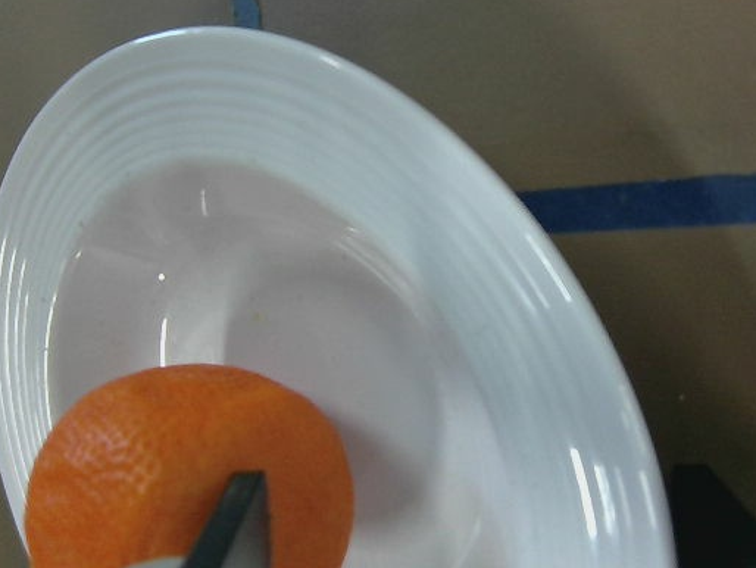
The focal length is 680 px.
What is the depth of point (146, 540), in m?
0.136
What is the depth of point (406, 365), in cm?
17.2
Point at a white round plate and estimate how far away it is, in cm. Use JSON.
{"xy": [224, 194], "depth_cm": 18.0}
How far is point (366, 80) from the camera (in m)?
0.135
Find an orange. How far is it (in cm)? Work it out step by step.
Location: (136, 465)
Edge pixels: (31, 478), (349, 478)
Span in pixels = 349 - 31 = 318 px
Actual span ~ 7.2 cm
Depth = focal length * actual span / span in pixels = 680 * 7.2 / 318 = 15.4 cm
